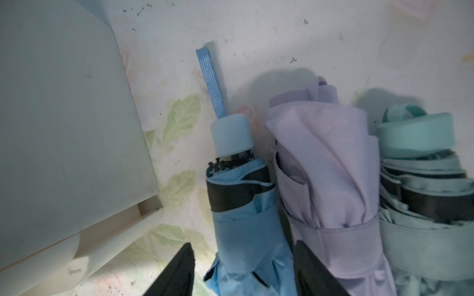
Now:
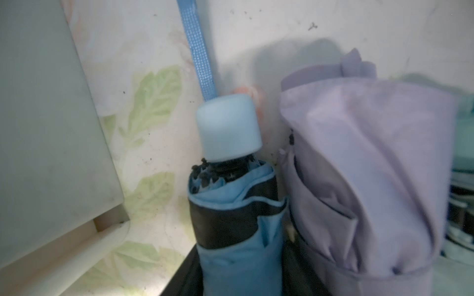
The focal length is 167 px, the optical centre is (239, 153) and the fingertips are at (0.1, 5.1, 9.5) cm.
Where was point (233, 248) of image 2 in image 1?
[235, 210]
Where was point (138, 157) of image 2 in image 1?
[170, 160]
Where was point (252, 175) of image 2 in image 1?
[248, 165]
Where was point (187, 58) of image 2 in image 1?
[204, 88]
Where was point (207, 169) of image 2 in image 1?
[219, 165]
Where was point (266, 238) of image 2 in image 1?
[260, 208]
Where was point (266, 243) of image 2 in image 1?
[259, 211]
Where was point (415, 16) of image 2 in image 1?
[369, 47]
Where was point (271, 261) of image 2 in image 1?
[264, 224]
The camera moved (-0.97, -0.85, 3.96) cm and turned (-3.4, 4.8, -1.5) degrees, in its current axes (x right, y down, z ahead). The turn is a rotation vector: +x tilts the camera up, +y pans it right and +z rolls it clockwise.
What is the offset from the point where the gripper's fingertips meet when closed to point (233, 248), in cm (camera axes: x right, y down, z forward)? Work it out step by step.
In image 1: (235, 210)
Lens distortion: small
Without the rotation = (235, 210) rotated by (3.4, -4.8, 1.5) degrees = (220, 199)
Disparity in y = 199 - 248 = -49 px
Pixels from centre = 199 - 153 = 46 px
Depth = (focal length * move down - pixels from centre * move ahead) / disparity = (167 * (-0.85) - 46 * 3.96) / (-49) = (-141.95 - 182.16) / (-49) = -324.11 / (-49) = 6.6 cm
Right of the camera ~ -0.2 cm
Down from the camera ~ 3.5 cm
Offset = (right, down, depth) - fingertips = (-0.2, 3.5, 6.6) - (0.1, 5.1, 9.5) = (-0.3, -1.6, -2.9) cm
Between the fingers? no
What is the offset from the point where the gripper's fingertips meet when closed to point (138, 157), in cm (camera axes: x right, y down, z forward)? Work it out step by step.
In image 1: (170, 160)
Lens distortion: small
Without the rotation = (170, 160) rotated by (3.4, -4.8, 1.5) degrees = (153, 148)
Disparity in x = 153 - 138 = 15 px
Pixels from centre = 153 - 239 = -86 px
Depth = (focal length * move right - pixels from centre * move ahead) / disparity = (167 * (-0.97) - (-86) * 3.96) / 15 = (-161.99 - (-340.56)) / 15 = 178.57 / 15 = 11.9 cm
Right of the camera = (x - centre x) * depth / focal length = (138 - 239) * 11.9 / 167 = -7.2 cm
Down from the camera = (y - centre y) * depth / focal length = (157 - 153) * 11.9 / 167 = 0.3 cm
Offset = (right, down, depth) - fingertips = (-7.2, 0.3, 11.9) - (0.1, 5.1, 9.5) = (-7.3, -4.8, 2.4) cm
Between the fingers? no
